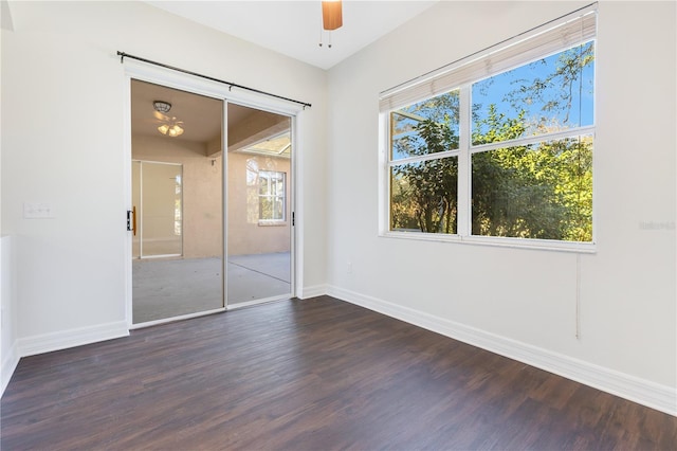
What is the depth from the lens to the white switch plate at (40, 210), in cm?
240.8
